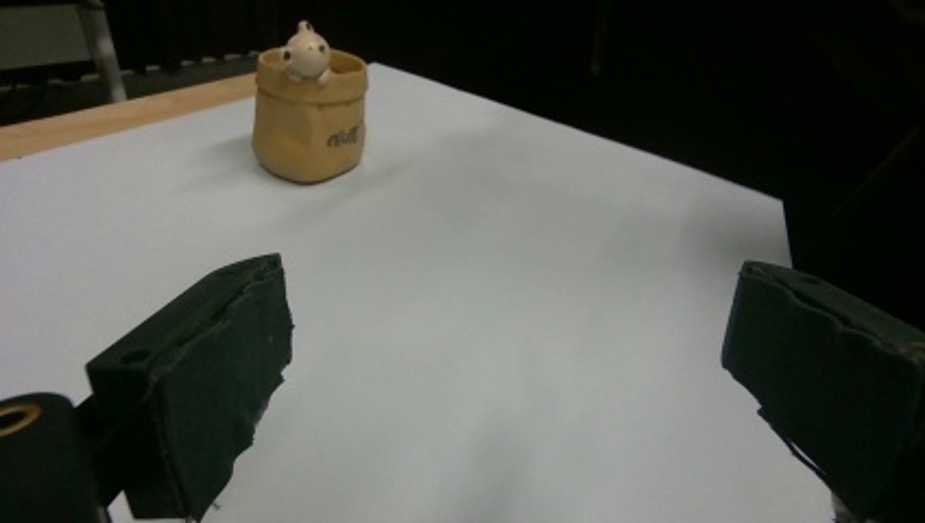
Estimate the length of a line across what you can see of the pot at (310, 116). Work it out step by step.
True span ≈ 7.5 cm
Edge pixels: (257, 100), (366, 105)
Span in the image = sqrt((366 - 257)^2 + (105 - 100)^2) = 109 px
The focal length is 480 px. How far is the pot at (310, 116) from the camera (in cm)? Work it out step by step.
Depth = focal length * true span / span in the image = 480 * 7.5 / 109 = 33.0 cm
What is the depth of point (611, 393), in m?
0.24
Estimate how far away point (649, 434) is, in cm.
22.4
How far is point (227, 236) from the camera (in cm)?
28.6
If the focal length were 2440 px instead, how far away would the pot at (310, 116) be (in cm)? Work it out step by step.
Depth = focal length * true span / span in the image = 2440 * 7.5 / 109 = 167.9 cm
